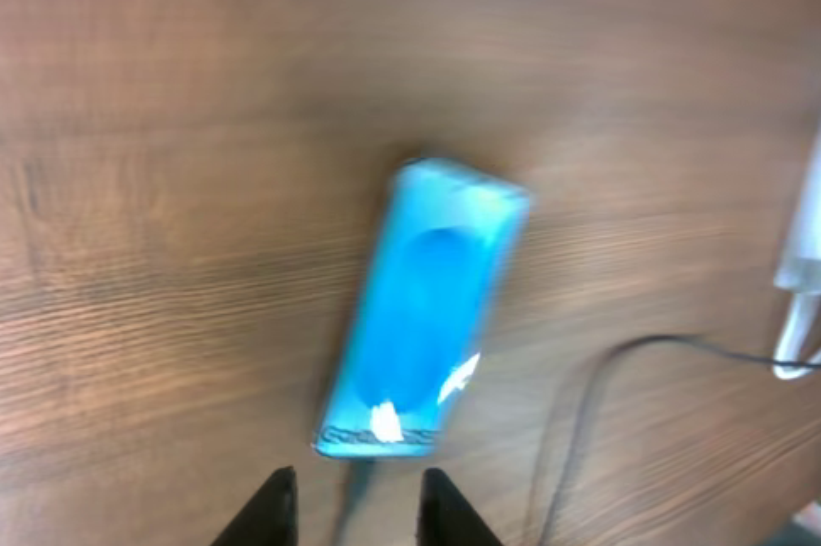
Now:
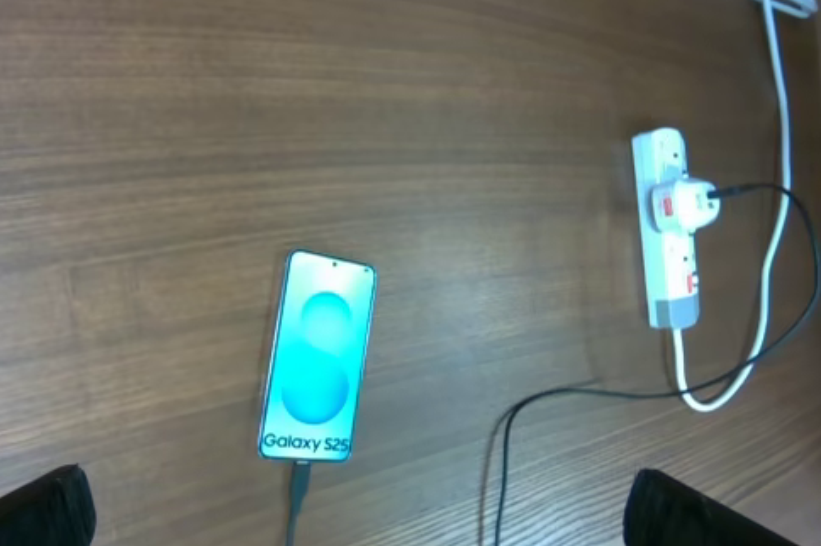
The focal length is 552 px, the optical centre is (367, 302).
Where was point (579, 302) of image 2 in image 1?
[718, 252]
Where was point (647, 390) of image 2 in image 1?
[739, 351]
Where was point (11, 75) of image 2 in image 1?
out of view
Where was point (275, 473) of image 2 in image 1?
[329, 470]
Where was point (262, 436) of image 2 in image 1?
[320, 430]
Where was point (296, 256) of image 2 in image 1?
[413, 171]
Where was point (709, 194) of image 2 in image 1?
out of view
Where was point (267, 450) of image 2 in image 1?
[325, 447]
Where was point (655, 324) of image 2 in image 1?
[781, 284]
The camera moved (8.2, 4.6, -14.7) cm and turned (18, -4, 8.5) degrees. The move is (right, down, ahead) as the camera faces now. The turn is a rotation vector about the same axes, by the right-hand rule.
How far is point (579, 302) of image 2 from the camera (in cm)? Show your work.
Match in image 1: (718, 252)
Lens distortion: small
Without the rotation = (718, 252) rotated by (-18, 4, -8.5) degrees = (778, 371)
Parallax in x = 778 - 579 = 199 px
Pixels from centre = 778 - 367 = 411 px
Depth = (focal length * move right - pixels from centre * move ahead) / parallax = (552 * 8.2 - 411 * (-14.7)) / 199 = (4526.4 - (-6041.7)) / 199 = 10568.1 / 199 = 53.1 cm
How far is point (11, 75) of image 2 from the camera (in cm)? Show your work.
Match in image 1: out of view, so can't triangulate
Depth by eye ~ 31.2 cm
